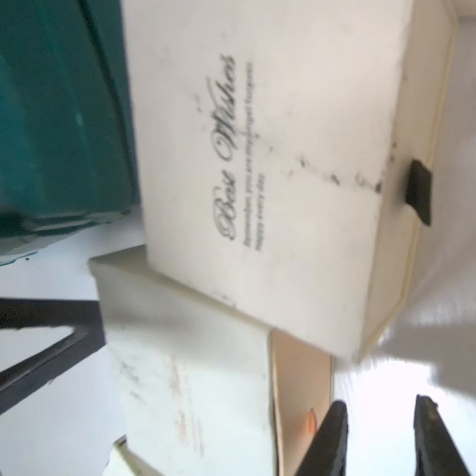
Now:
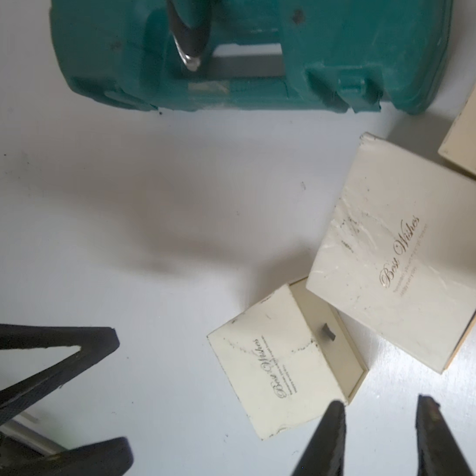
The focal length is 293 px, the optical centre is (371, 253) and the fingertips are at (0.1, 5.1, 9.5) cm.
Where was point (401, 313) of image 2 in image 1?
out of view
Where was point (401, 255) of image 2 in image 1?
[181, 404]
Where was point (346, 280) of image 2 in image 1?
[153, 438]
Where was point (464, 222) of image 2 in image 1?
[210, 358]
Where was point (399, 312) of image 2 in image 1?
[210, 474]
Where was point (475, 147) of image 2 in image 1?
[175, 252]
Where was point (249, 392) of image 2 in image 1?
out of view
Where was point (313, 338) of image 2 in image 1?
out of view
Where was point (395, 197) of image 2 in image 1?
[146, 332]
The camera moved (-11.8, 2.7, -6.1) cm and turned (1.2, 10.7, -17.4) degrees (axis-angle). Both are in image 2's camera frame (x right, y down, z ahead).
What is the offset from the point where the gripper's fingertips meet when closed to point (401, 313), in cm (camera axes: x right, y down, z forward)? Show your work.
Match in image 1: out of view, so can't triangulate
Estimated depth ≈ 15.6 cm
Right of the camera ≈ 1.6 cm
Down from the camera ≈ 3.0 cm
From the fingertips = (right, down, depth) - fingertips = (1.6, 3.0, 15.6) - (0.1, 5.1, 9.5) = (1.5, -2.1, 6.1) cm
Would closing now pinch that exact spot? no
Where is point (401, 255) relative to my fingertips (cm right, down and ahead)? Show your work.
Match in image 1: (181, 404)
Lens distortion: small
With the camera's turn undone = (181, 404) rotated by (-1.2, -10.7, 17.4) degrees = (41, 354)
Parallax in x = 41 - 401 = -360 px
Pixels from centre = 41 - 371 = -330 px
Depth = (focal length × move right - pixels from centre × move ahead) / parallax = (293 × (-11.8) - (-330) × (-6.1)) / (-360) = (-3457.4 - 2013) / (-360) = -5470.4 / (-360) = 15.2 cm
Right of the camera = (x - centre x) × depth / focal length = (401 - 371) × 15.2 / 293 = 1.6 cm
Down from the camera = (y - centre y) × depth / focal length = (255 - 253) × 15.2 / 293 = 0.1 cm
From the fingertips = (right, down, depth) - fingertips = (1.6, 0.1, 15.2) - (0.1, 5.1, 9.5) = (1.5, -5.0, 5.7) cm
Would closing now pinch that exact spot? no
